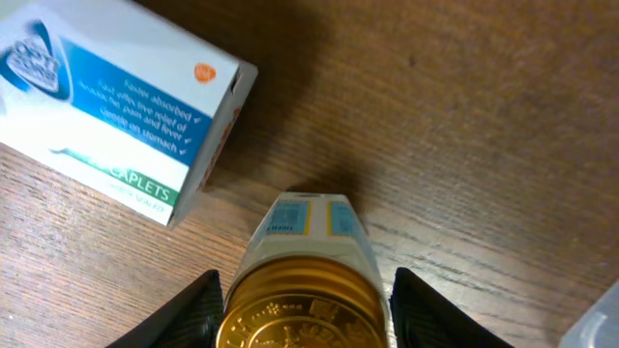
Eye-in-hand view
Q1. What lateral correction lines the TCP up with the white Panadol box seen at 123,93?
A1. left: 1.7 inches

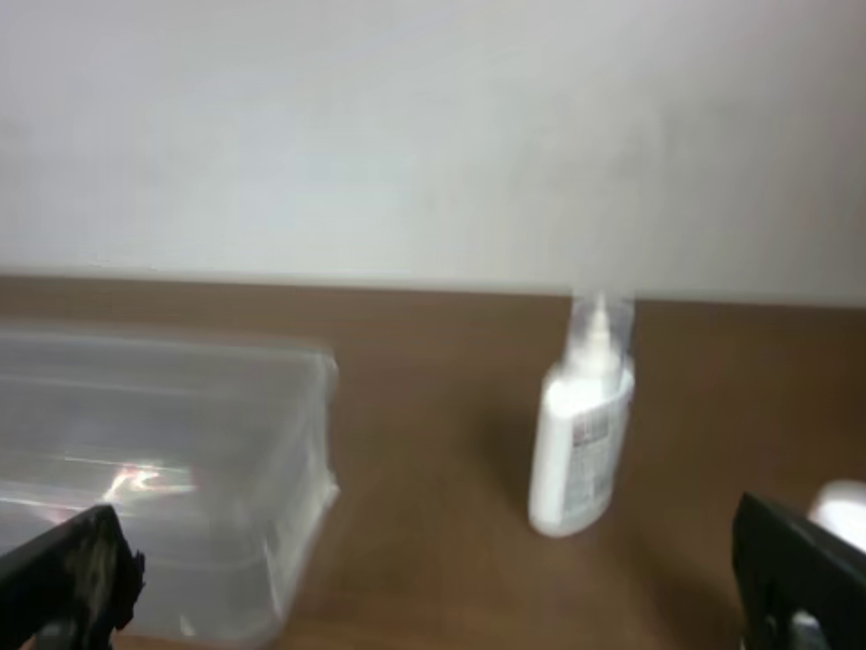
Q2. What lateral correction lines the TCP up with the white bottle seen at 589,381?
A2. right: 3.6 inches

